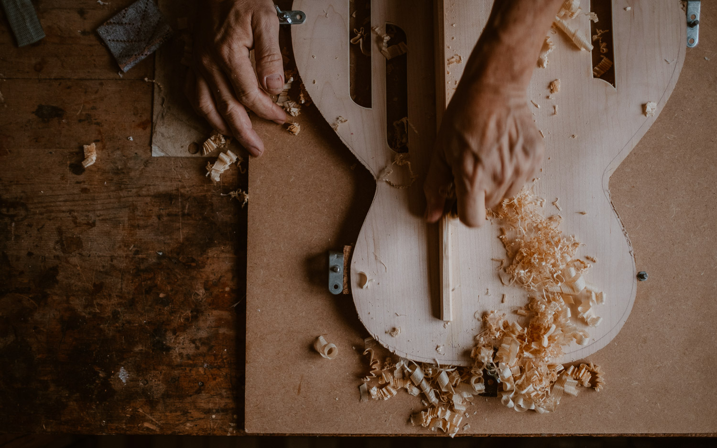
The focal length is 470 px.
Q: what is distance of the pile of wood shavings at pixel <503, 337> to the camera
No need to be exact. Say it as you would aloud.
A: eighteen inches
